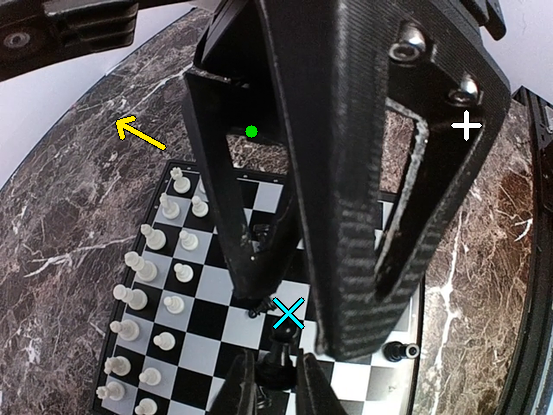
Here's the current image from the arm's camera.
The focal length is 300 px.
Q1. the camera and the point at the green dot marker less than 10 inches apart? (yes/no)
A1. Yes

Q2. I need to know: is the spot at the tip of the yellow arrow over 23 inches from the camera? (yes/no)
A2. No

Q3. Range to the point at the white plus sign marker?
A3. 2.3 inches

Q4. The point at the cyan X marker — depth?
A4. 9.4 inches

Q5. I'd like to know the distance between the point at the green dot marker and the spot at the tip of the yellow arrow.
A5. 13.9 inches

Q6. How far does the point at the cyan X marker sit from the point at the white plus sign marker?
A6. 8.4 inches

